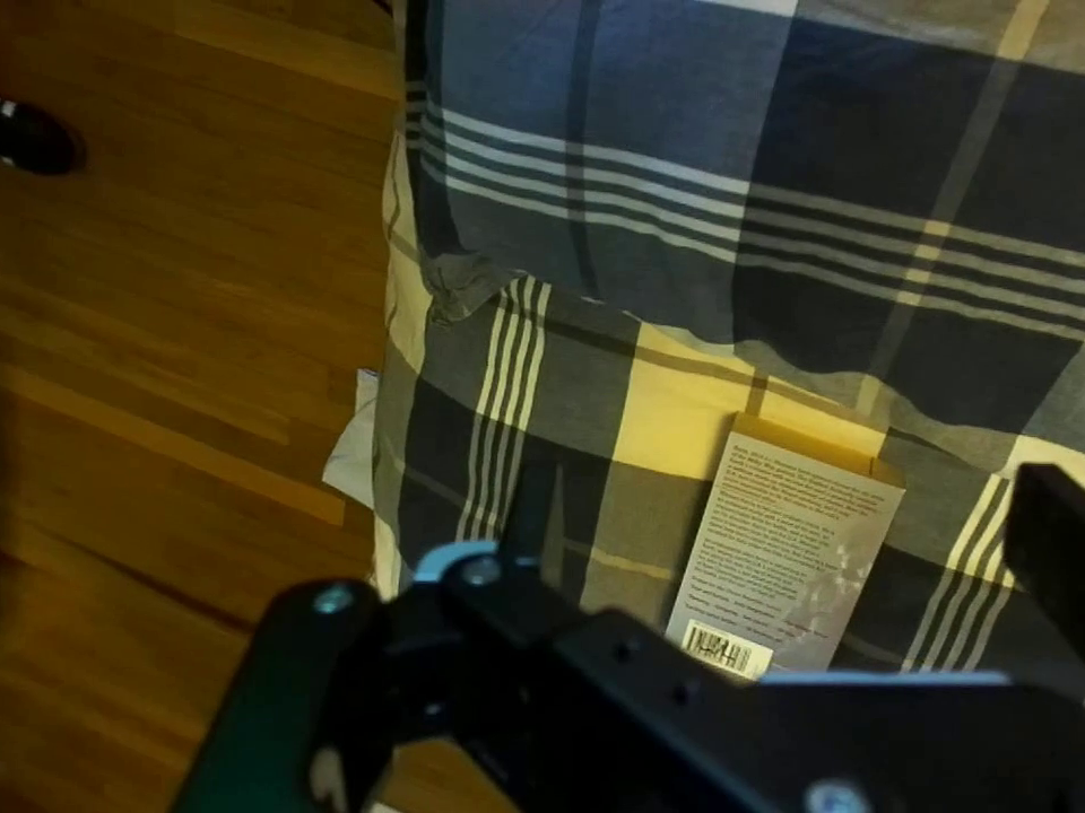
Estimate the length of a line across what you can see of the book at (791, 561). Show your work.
Physical size: about 10.6 cm
Edges: (697, 530), (863, 586)
Apparent size = sqrt((863 - 697)^2 + (586 - 530)^2) = 175 px
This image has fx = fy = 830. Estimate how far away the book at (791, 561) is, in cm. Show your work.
Depth = focal length * physical size / apparent size = 830 * 10.6 / 175 = 50.3 cm
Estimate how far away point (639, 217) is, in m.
0.36
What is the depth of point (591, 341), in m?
0.51
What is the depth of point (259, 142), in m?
1.27
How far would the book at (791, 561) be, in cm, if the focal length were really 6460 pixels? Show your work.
Depth = focal length * physical size / apparent size = 6460 * 10.6 / 175 = 391.3 cm
